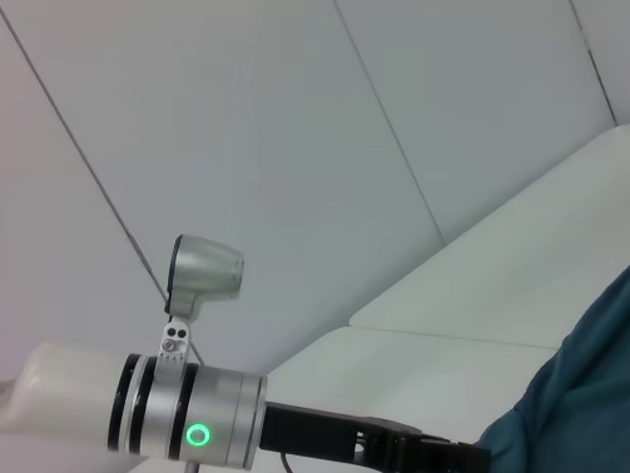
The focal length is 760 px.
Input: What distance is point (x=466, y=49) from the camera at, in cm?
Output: The distance from the camera to point (x=466, y=49) comes out to 109.4 centimeters.
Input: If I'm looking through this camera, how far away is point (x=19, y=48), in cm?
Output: The range from the camera to point (x=19, y=48) is 83.4 centimeters.
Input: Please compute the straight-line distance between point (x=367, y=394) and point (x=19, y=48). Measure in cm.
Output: The real-world distance between point (x=367, y=394) and point (x=19, y=48) is approximately 51.9 centimeters.
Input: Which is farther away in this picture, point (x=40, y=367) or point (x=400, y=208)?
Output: Of point (x=40, y=367) and point (x=400, y=208), the more remote from the camera is point (x=400, y=208).
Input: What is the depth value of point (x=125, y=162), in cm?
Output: In camera coordinates, point (x=125, y=162) has a depth of 88.6 centimeters.
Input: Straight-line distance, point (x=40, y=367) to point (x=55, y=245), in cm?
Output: The distance of point (x=40, y=367) from point (x=55, y=245) is about 42.8 centimeters.
